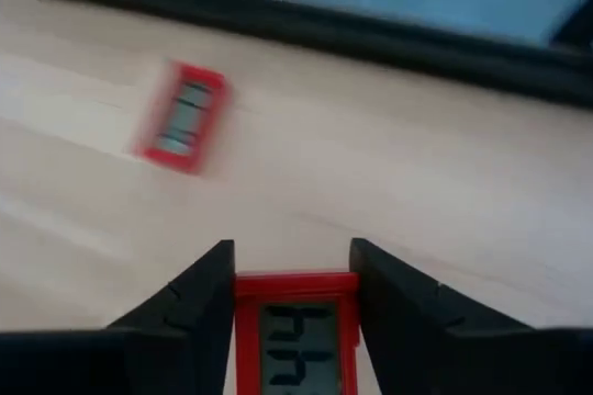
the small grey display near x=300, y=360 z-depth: 0.094 meters
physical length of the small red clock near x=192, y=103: 0.072 meters
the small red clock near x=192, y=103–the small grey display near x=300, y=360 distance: 0.189 meters
